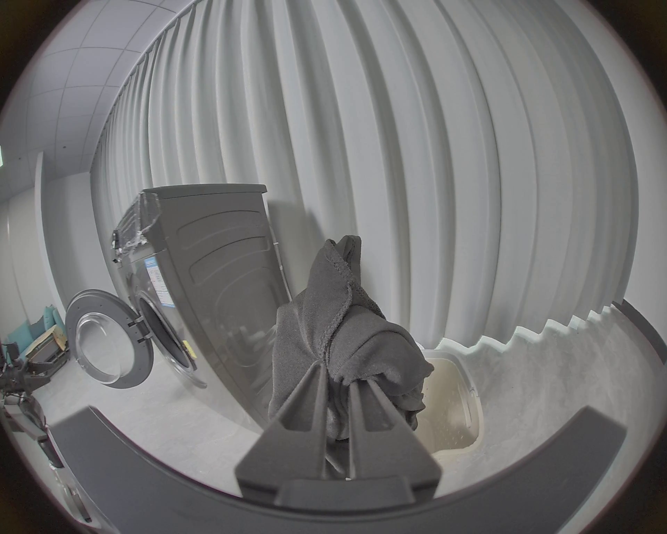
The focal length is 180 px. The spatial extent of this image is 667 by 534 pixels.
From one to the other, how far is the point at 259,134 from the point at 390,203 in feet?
1.951

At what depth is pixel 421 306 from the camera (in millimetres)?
735

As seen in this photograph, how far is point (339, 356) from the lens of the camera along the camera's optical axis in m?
0.080

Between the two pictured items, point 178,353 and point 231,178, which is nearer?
point 178,353

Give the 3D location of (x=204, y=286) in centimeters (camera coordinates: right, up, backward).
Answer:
(-29.6, -4.6, -35.8)

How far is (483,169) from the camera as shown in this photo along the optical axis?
467mm

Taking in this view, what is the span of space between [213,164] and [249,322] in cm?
84.2

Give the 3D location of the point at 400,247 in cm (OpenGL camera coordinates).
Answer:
(25.0, 7.2, -66.5)

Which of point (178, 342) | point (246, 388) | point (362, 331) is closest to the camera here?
point (362, 331)

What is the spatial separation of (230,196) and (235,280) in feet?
0.758

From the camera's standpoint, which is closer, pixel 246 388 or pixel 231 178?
pixel 246 388

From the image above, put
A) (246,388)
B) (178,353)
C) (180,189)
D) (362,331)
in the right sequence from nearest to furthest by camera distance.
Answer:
1. (362,331)
2. (180,189)
3. (246,388)
4. (178,353)

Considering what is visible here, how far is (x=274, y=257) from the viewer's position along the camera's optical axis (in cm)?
62.8

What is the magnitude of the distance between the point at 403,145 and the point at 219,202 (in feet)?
2.028

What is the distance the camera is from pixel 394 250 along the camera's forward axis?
66.1cm

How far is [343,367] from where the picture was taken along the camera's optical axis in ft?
0.246

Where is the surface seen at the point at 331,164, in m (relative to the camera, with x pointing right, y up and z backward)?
(-0.012, 0.386, -0.632)

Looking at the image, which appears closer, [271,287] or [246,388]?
[246,388]

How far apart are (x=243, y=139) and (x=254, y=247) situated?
1.923 feet

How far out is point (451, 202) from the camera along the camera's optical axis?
56.8cm

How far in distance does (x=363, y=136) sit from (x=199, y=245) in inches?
24.43

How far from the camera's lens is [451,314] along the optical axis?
72.2 centimetres

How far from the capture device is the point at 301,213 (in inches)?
30.21
